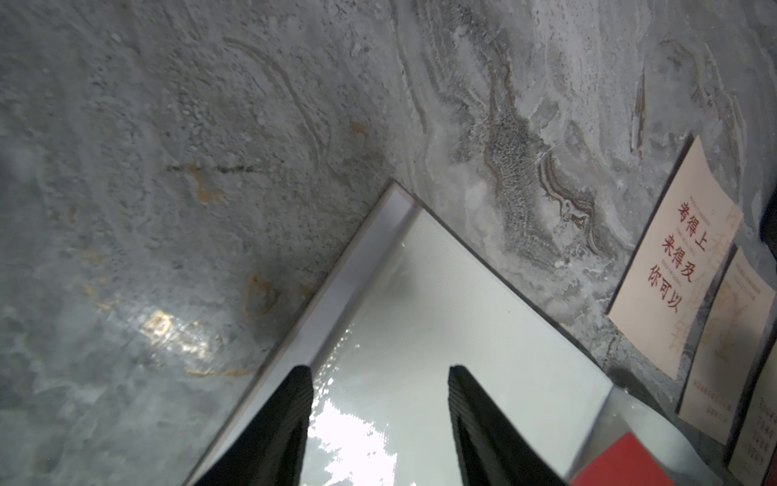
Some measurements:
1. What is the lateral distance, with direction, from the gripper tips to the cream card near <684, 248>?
right by 229 mm
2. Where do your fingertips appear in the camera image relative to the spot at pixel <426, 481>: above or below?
above
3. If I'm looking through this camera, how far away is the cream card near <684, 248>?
around 206 mm
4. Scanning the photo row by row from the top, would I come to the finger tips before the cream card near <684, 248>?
no
